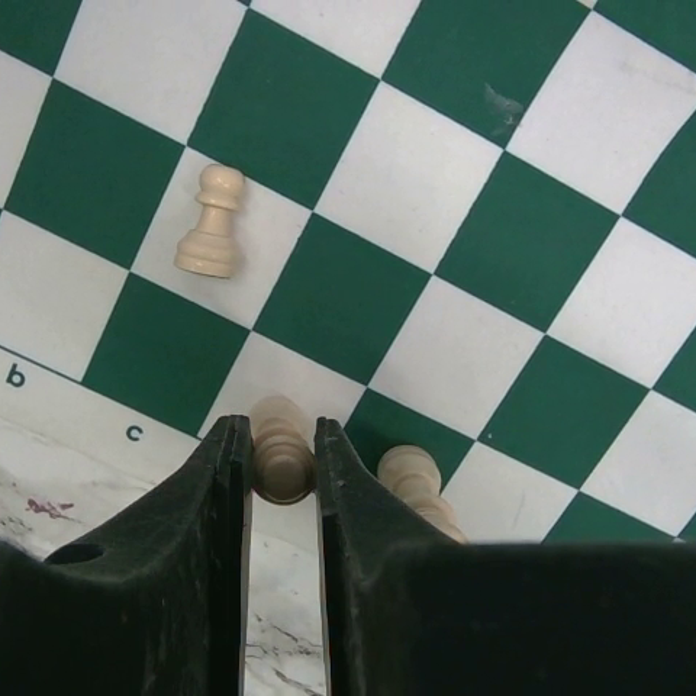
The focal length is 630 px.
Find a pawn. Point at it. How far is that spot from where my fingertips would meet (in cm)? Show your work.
Where the fingertips would meet: at (284, 431), depth ≈ 14.9 cm
Pawn: at (206, 253), depth ≈ 16.6 cm
Forward = object depth - fingertip depth = 16.6 - 14.9 = 1.7 cm
Right of the fingertips ≈ -2.1 cm
Down from the fingertips ≈ -4.5 cm
Straight-line distance = √(forward² + right² + down²) = √(1.7² + (-2.1)² + (-4.5)²) = 5.2 cm
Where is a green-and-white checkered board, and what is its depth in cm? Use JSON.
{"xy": [573, 282], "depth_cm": 17.3}
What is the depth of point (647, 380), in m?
0.182
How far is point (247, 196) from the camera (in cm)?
16.7
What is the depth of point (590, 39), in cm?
15.6
